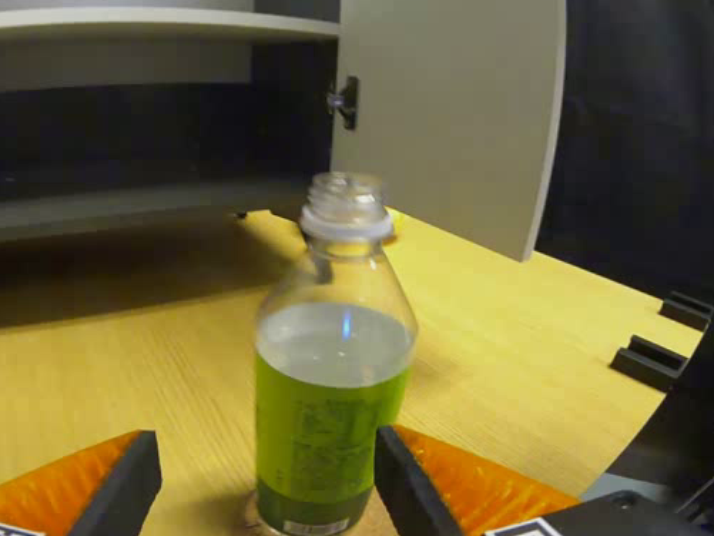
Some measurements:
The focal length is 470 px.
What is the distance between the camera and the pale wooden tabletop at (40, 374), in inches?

approximately 12.3 in

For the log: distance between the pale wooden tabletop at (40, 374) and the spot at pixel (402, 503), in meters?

approximately 0.345 m

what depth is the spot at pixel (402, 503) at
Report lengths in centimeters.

approximately 11.6 cm

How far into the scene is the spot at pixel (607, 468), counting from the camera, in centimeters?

approximately 31.4 cm

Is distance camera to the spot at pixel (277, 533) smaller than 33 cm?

yes

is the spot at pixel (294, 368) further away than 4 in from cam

yes

